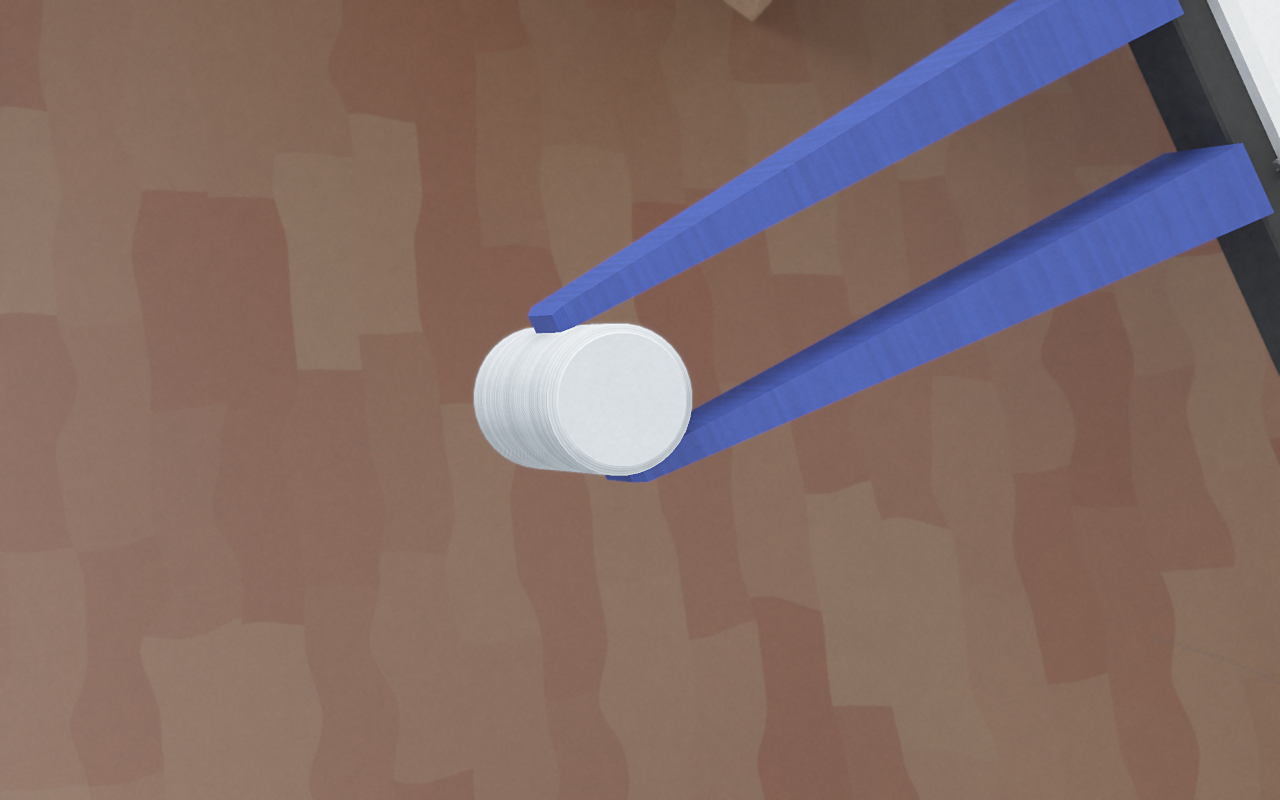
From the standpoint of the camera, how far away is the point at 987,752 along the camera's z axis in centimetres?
66.7

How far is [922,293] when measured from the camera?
1.685ft

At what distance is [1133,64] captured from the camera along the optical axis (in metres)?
0.739

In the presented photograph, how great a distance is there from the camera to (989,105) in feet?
1.643

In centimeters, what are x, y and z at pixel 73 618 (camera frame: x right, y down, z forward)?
(-9.9, 3.8, 65.1)

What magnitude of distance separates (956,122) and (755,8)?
9.06 inches

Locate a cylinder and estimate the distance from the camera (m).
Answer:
(584,399), 0.475 m

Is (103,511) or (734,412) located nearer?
(734,412)

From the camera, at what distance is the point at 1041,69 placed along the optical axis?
19.79 inches

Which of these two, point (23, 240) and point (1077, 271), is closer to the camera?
point (1077, 271)

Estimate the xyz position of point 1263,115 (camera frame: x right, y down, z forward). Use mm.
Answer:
(87, -39, 514)

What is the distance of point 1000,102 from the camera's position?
50.1 cm

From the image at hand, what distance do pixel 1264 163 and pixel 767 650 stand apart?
18.4 cm

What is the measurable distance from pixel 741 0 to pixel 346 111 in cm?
8.2

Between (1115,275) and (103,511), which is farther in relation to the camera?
(103,511)

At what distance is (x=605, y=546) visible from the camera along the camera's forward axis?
0.673m

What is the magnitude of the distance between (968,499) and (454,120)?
0.122m

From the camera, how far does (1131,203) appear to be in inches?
19.94
